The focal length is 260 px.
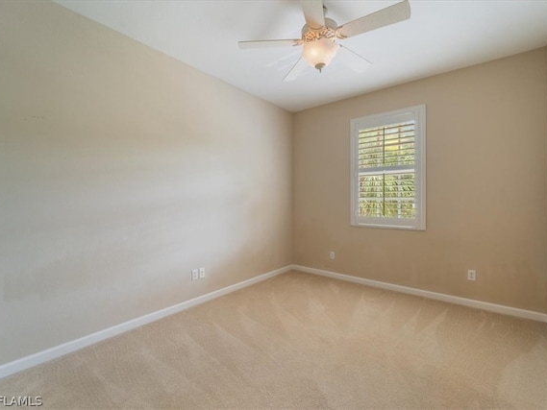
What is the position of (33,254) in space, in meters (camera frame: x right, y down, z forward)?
(-1.72, 0.36, 1.96)

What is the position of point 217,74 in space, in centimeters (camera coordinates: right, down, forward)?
(-64, -152, 310)

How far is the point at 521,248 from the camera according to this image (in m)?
2.53

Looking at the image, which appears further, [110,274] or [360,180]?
[360,180]

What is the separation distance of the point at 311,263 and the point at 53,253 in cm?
315

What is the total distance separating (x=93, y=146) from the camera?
7.35 ft

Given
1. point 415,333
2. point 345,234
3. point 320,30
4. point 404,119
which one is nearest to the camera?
point 320,30

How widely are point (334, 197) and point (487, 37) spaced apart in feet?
7.65

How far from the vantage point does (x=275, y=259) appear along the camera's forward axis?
408 centimetres

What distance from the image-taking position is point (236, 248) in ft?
11.4

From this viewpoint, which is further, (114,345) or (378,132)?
(378,132)

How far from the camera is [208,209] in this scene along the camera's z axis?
3.12m

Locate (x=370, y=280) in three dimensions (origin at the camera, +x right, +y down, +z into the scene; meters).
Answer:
(1.31, 1.02, 3.52)

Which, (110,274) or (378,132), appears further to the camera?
(378,132)

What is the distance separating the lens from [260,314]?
8.91 ft

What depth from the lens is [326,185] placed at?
3967 mm

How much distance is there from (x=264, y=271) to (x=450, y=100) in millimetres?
3161

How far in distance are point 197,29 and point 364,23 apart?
4.59 feet

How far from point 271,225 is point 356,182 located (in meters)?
1.38

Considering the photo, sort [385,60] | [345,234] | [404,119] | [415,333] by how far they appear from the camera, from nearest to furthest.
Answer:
[415,333] → [385,60] → [404,119] → [345,234]

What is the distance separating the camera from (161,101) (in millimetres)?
2676

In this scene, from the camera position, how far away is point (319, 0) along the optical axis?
5.27 ft

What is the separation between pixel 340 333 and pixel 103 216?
7.48 ft
